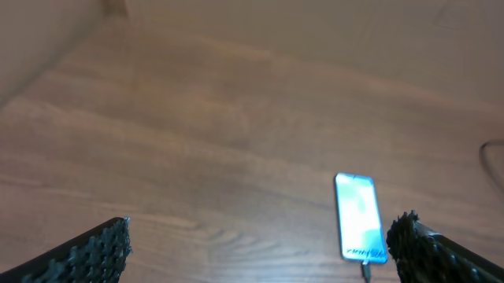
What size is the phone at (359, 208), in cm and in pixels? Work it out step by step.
Actual size ~ 15.9 cm
Opposite edges: (356, 175), (364, 261)
Size in the image = sqrt((364 - 356)**2 + (261 - 175)**2) = 86 px
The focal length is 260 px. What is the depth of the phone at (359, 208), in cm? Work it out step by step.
Depth = focal length * actual size / size in the image = 260 * 15.9 / 86 = 48.1 cm
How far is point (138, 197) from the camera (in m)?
0.437
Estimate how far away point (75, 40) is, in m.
0.666
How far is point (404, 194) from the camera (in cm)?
50.3
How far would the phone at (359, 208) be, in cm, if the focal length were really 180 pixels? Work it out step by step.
Depth = focal length * actual size / size in the image = 180 * 15.9 / 86 = 33.3 cm
